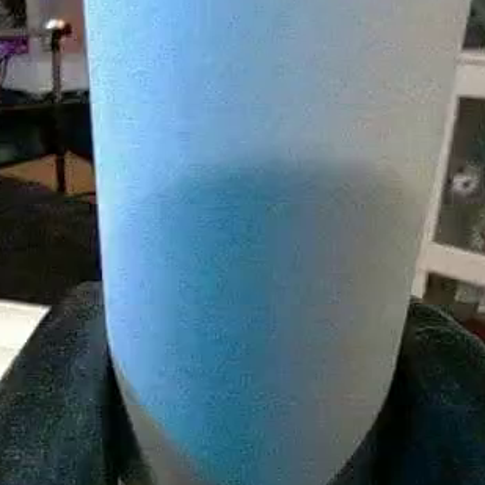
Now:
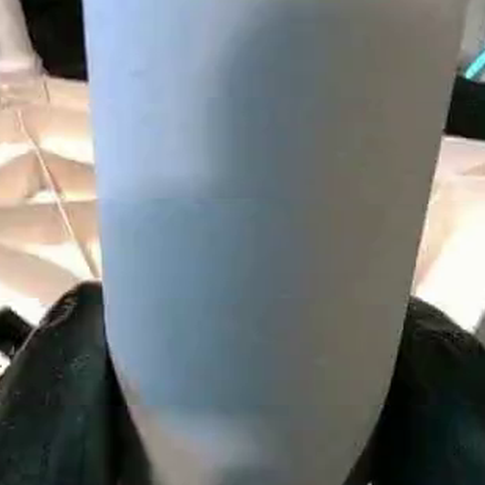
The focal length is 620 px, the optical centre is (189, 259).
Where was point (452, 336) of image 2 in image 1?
on the gripper
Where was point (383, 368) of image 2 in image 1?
on the gripper
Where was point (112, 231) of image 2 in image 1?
moved
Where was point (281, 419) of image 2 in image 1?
moved
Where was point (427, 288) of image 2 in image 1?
hidden
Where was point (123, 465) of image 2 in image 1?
on the gripper
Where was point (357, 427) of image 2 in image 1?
on the gripper
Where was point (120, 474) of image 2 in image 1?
on the gripper
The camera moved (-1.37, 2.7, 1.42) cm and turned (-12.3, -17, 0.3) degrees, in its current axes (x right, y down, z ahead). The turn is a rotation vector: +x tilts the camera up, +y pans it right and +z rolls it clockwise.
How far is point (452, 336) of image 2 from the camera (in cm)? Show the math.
Match in image 1: it moves with the camera, so can't triangulate
Depth: about 7.6 cm
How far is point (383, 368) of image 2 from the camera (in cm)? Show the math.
Match in image 1: it moves with the camera, so can't triangulate
Depth: about 7.0 cm
